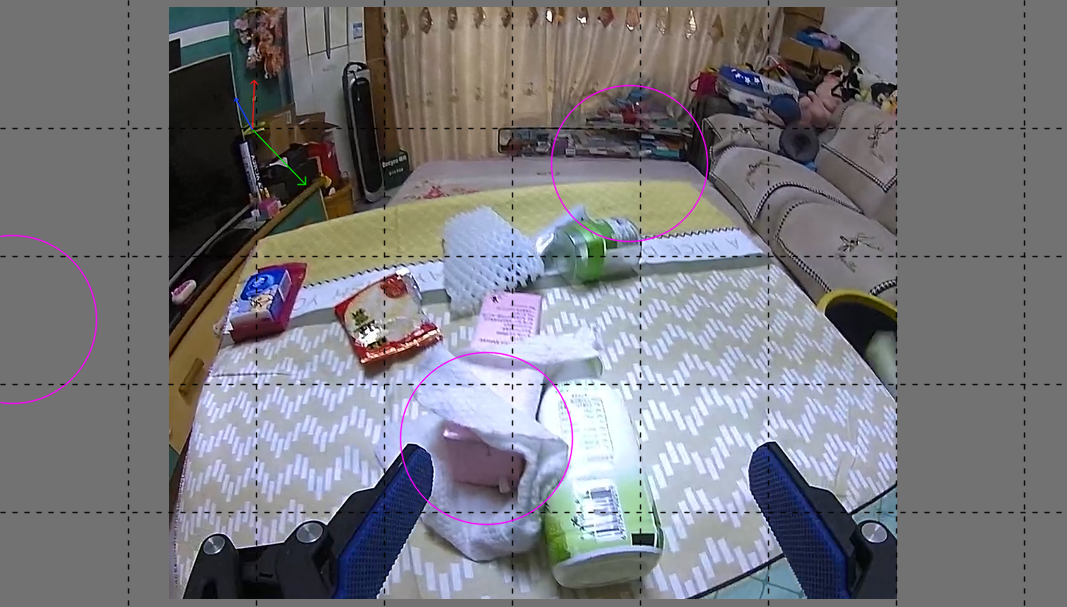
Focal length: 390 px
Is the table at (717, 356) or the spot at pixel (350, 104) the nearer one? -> The table at (717, 356) is nearer the lens.
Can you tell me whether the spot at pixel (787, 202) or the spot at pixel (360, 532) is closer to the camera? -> The nearer one is the spot at pixel (360, 532).
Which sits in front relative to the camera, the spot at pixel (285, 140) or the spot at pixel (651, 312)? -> The spot at pixel (651, 312), I think.
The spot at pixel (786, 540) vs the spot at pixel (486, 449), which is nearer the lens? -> Closer: the spot at pixel (786, 540)
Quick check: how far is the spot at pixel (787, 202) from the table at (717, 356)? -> About 142.0 cm.
